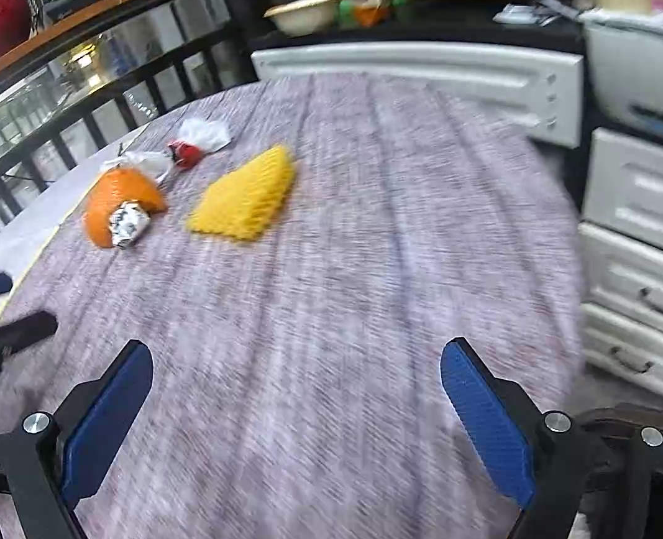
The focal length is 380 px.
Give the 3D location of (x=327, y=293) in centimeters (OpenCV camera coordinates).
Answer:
(-0.2, 1.4, 22.5)

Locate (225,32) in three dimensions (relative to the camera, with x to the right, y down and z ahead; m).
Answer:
(-0.422, -0.976, 1.314)

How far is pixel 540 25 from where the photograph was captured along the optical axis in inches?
17.33

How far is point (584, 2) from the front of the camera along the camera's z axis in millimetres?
365

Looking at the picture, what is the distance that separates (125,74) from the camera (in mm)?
1150

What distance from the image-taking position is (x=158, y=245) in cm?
31.0

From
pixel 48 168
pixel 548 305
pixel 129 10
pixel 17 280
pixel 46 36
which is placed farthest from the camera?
pixel 48 168

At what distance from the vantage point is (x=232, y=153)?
0.407 meters

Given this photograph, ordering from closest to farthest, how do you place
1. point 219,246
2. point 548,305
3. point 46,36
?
point 548,305
point 219,246
point 46,36

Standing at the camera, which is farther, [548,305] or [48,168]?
[48,168]

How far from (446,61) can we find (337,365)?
1.847 ft

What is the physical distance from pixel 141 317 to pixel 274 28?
1393mm

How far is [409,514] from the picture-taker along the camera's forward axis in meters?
0.128

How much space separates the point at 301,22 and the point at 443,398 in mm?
806

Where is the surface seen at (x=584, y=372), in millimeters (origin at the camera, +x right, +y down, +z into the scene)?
(128, 54, 157)

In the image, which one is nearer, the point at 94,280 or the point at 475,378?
the point at 475,378

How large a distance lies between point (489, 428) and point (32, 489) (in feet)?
0.333

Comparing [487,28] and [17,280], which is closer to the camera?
[17,280]

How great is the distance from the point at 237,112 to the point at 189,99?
107.0 centimetres

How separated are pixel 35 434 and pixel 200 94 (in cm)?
162.1

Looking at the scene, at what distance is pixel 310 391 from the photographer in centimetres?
18.1

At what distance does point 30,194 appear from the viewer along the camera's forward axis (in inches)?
41.92

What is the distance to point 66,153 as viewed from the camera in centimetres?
110.5
